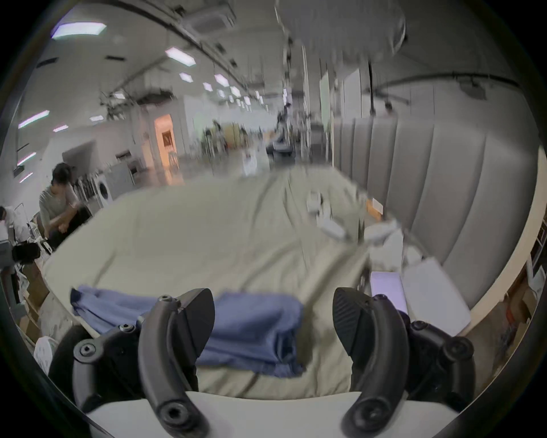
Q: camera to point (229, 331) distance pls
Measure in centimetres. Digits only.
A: 21.7
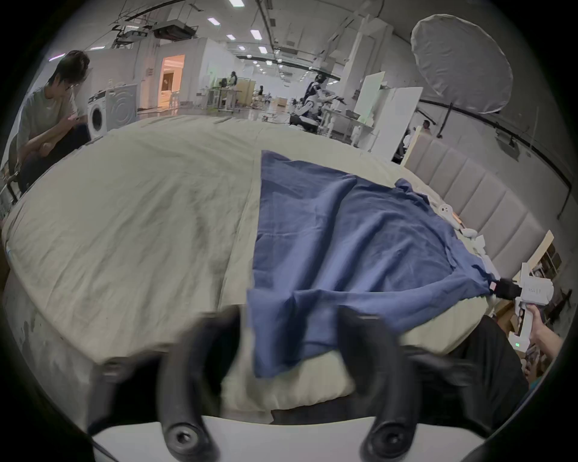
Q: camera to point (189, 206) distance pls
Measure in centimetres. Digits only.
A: 20.6
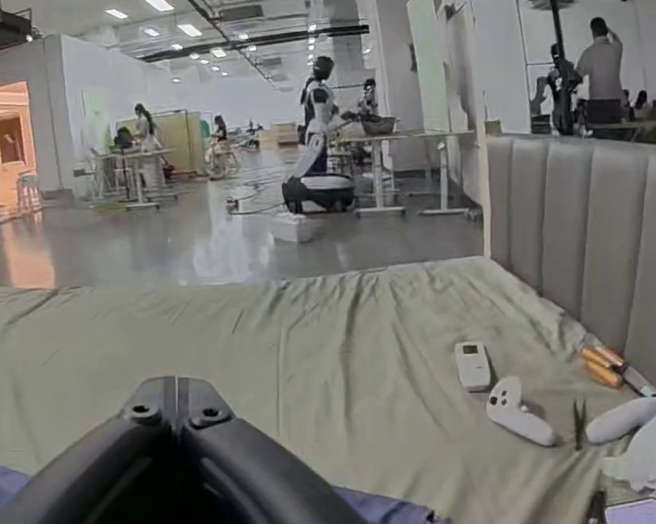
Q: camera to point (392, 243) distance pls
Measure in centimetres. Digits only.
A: 329.4
